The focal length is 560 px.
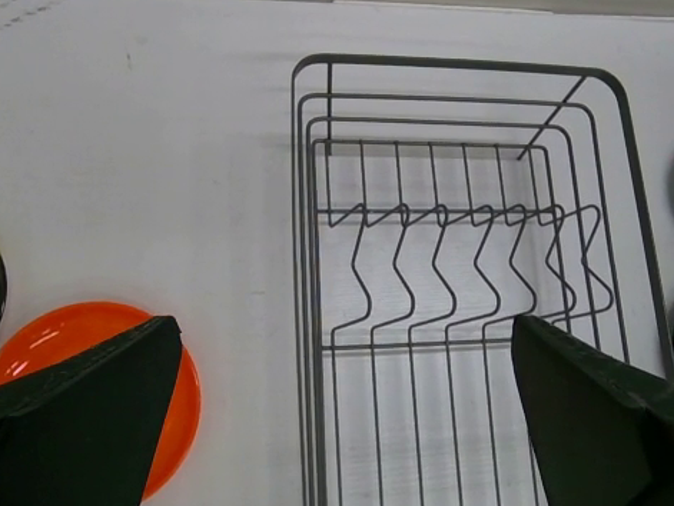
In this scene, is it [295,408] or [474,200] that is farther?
[474,200]

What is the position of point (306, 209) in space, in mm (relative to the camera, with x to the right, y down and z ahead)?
(-25, -36, 476)

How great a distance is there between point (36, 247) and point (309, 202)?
21.5cm

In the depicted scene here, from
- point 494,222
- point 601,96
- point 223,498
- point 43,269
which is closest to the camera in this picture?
point 223,498

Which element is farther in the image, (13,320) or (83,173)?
(83,173)

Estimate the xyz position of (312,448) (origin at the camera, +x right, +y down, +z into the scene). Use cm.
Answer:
(-1.8, 15.0, 42.7)

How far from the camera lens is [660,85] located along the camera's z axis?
55.2 centimetres

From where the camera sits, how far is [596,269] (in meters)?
0.493

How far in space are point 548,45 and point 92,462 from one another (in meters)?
0.568

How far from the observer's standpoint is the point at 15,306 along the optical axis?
427mm

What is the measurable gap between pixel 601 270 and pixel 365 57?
0.286m

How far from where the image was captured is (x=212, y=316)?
0.443m

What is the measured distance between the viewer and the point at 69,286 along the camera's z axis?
436 millimetres

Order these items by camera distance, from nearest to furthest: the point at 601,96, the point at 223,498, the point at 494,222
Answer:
the point at 223,498 < the point at 494,222 < the point at 601,96

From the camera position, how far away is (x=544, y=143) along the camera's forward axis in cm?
51.8

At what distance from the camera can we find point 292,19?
1.704ft

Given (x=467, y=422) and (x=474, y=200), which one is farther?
(x=474, y=200)

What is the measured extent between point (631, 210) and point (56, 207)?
1.645ft

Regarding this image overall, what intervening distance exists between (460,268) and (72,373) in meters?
0.404

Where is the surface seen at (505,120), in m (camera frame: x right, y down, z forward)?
(0.158, -0.124, 0.519)

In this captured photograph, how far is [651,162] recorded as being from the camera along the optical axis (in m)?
0.528

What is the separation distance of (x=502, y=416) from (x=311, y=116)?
303 mm

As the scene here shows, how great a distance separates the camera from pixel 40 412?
87 millimetres
